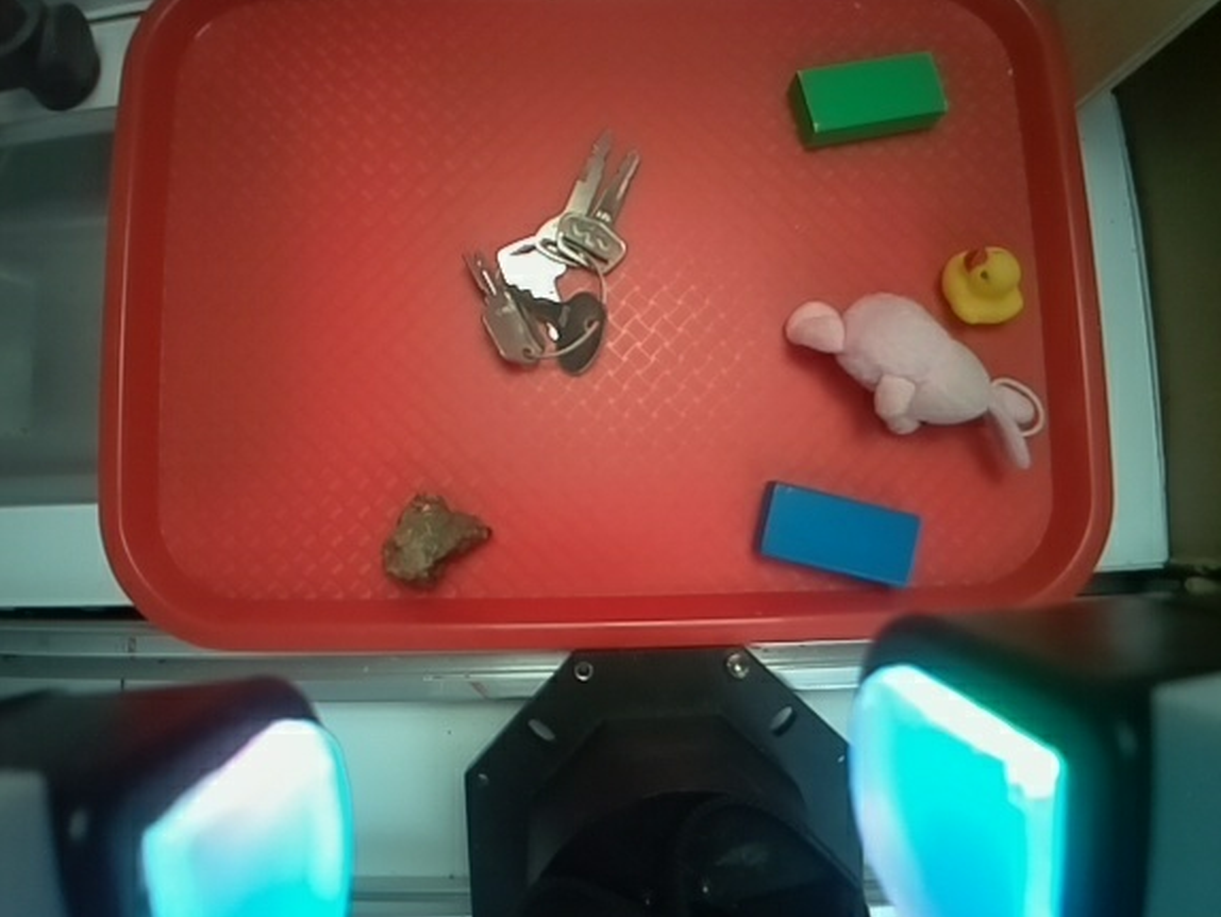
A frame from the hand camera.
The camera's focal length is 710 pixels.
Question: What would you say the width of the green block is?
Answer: 3.3 cm

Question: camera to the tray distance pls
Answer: 29.4 cm

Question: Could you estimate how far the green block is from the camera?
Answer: 28.9 cm

